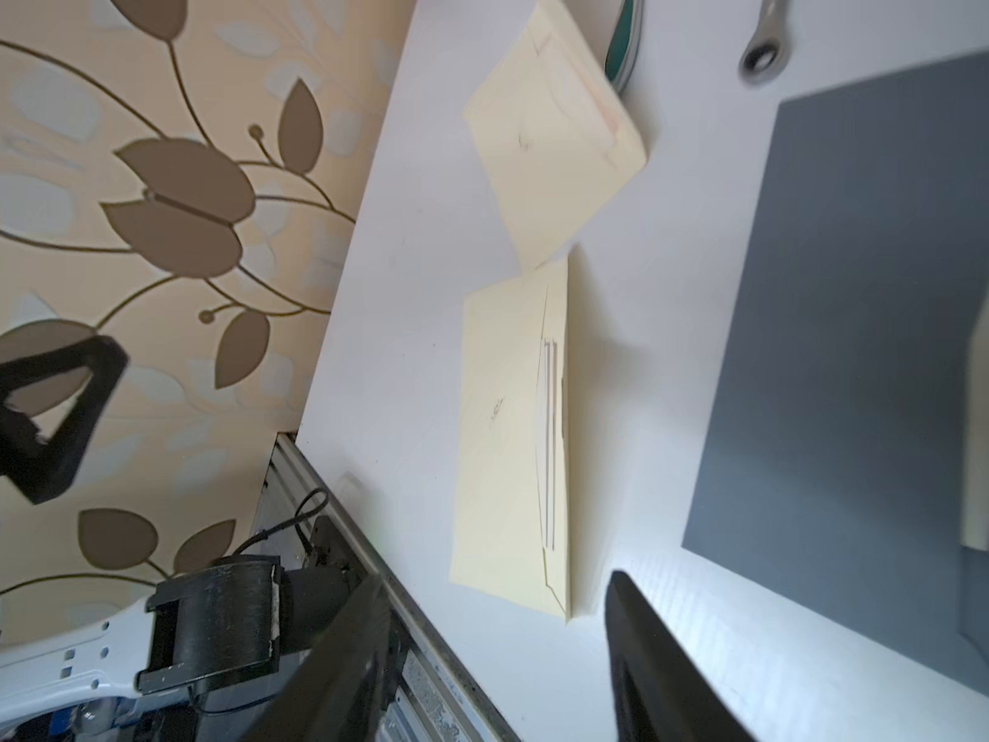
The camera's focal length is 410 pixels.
- Horizontal alignment with the cream envelope at (512, 467) requires moving which way, left or right?
- Right.
- Give the along-axis distance from the fingertip plane to the cream envelope at (512, 467).
- 0.173 meters.
